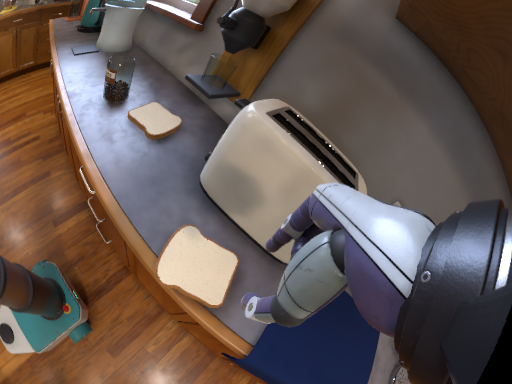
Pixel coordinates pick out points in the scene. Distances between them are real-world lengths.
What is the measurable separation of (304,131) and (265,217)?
0.496ft

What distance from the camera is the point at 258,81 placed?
1.412 feet

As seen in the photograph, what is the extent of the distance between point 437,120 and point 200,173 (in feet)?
1.726

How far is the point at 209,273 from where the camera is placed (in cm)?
26.8

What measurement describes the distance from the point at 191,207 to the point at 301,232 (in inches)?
9.24

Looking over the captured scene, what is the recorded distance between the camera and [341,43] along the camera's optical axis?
30.7 cm

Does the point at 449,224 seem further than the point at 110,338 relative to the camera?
No

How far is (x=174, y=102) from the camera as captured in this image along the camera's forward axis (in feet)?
1.578

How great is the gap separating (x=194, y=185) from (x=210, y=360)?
1086 mm

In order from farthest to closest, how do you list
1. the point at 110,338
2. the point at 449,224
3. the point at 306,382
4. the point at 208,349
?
the point at 208,349 → the point at 110,338 → the point at 306,382 → the point at 449,224

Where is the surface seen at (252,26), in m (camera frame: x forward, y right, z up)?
(0.288, -0.007, 0.325)

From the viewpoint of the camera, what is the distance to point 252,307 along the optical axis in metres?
0.116

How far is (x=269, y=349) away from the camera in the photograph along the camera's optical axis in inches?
9.42

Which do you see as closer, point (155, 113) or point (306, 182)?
point (306, 182)

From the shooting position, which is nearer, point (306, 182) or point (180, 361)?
point (306, 182)

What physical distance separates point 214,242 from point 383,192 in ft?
1.302

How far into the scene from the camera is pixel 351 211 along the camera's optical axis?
0.256ft

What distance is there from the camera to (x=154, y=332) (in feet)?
2.502

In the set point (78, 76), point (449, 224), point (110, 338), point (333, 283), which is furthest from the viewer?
point (110, 338)

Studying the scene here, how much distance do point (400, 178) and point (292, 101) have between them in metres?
0.316

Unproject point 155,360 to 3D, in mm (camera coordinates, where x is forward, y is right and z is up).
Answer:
(661, -532, -892)

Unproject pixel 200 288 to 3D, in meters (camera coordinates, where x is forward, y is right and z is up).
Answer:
(0.247, -0.079, -0.137)

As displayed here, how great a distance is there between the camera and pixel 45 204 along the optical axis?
28.36 inches
